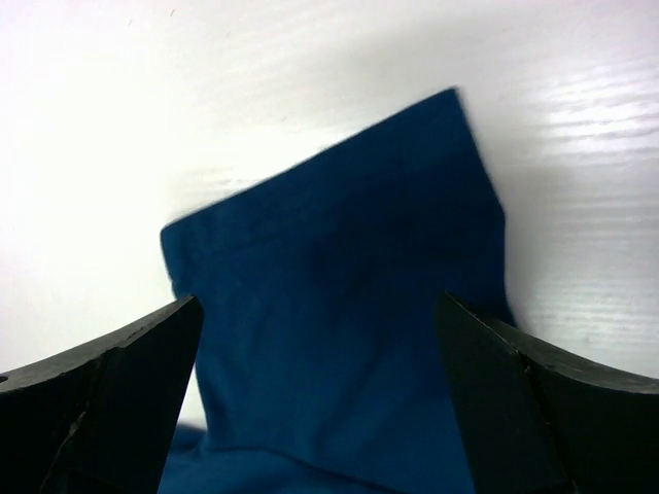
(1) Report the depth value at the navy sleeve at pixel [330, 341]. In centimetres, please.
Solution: around 20 centimetres
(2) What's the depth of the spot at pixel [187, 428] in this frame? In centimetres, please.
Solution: around 26 centimetres
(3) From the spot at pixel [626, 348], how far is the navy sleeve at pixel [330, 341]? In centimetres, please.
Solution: around 12 centimetres
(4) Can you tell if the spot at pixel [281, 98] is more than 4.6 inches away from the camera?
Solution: yes
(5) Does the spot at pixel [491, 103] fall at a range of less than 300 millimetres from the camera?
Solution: yes
